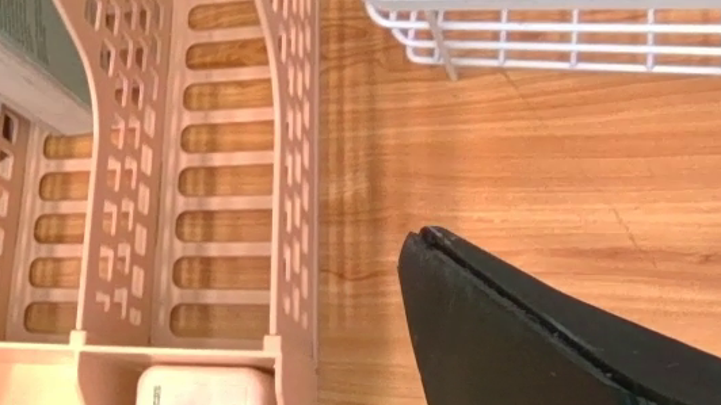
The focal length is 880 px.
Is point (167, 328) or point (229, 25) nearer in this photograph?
point (167, 328)

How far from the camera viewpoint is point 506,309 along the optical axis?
11.1 cm

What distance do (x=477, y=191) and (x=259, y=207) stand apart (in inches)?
4.06

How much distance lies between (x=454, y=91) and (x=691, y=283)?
132 millimetres

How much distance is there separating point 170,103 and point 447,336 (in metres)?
0.350

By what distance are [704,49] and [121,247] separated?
0.277m

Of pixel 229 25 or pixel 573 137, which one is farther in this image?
pixel 229 25

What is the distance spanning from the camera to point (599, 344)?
0.099m

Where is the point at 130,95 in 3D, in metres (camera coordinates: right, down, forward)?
(-0.110, -0.051, 0.406)

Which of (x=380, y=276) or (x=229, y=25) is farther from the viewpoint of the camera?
(x=229, y=25)

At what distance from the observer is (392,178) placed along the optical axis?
0.439 m

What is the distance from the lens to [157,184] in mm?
439

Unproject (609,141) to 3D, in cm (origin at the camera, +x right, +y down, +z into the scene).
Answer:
(10.9, -2.9, 43.2)

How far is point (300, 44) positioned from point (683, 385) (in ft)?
1.110

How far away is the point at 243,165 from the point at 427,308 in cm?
31.5

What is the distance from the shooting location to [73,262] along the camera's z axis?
0.442 m

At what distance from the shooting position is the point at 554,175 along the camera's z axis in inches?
16.96

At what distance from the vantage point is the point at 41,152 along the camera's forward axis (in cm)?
45.8

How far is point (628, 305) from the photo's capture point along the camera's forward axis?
412 millimetres

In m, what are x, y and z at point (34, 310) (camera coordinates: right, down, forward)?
(-0.169, 0.058, 0.437)

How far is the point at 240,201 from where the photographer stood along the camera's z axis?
0.439 metres
